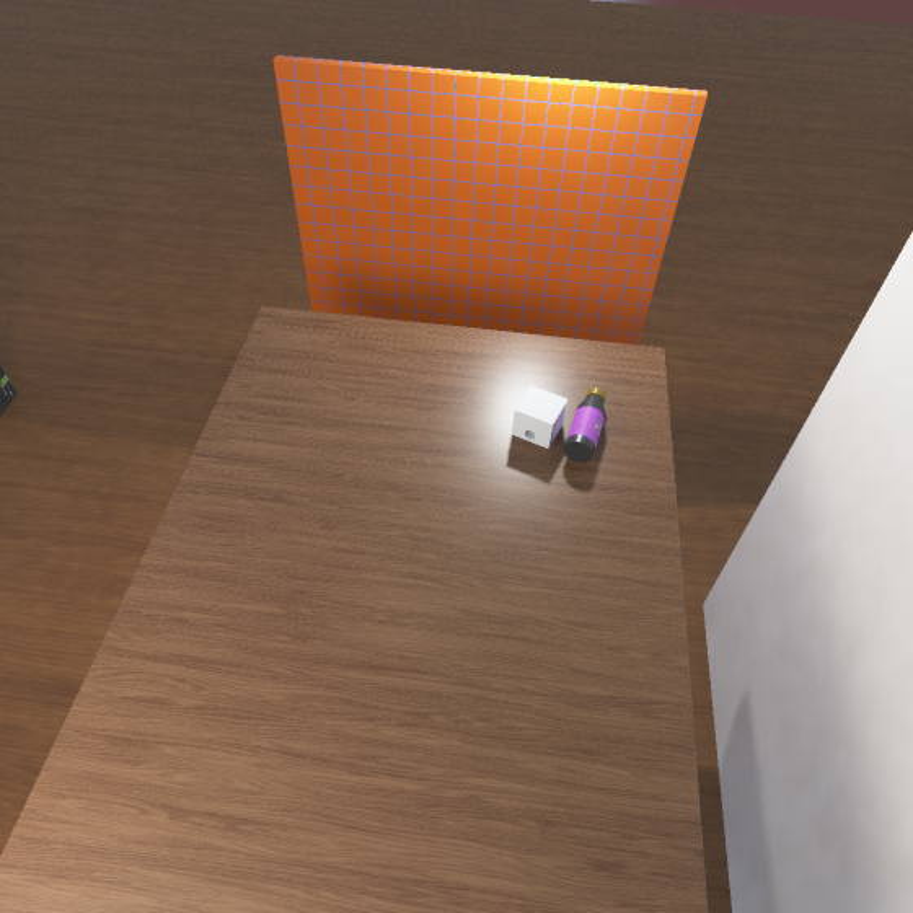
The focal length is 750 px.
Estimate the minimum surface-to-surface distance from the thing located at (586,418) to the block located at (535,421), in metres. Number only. 0.015
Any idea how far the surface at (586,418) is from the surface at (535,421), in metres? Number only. 0.079
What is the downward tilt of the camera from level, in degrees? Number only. 50
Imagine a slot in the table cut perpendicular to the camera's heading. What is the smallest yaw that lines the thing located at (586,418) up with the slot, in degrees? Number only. 71
